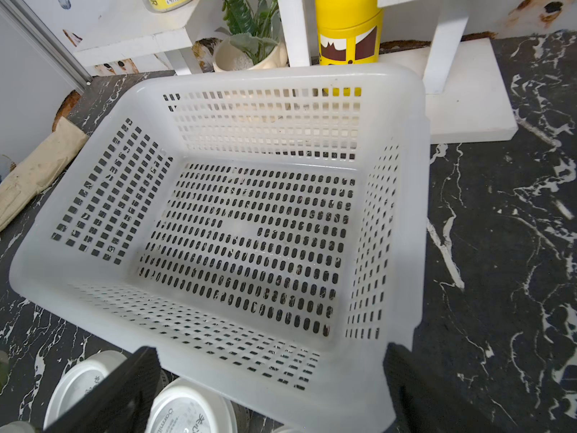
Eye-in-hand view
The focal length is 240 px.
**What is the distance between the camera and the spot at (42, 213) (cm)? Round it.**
24

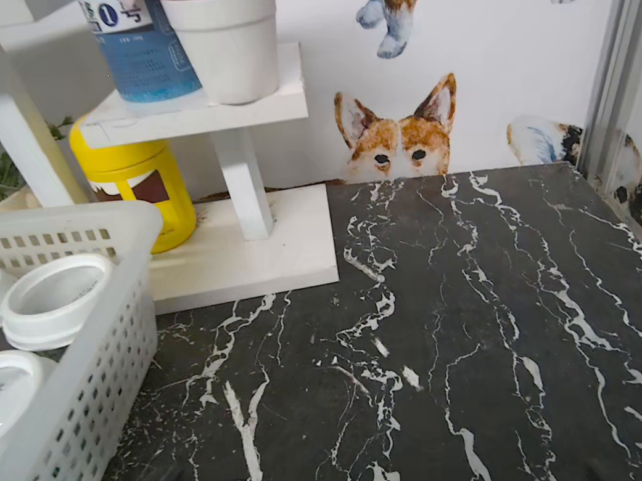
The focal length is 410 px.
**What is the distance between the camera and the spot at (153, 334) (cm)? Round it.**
34

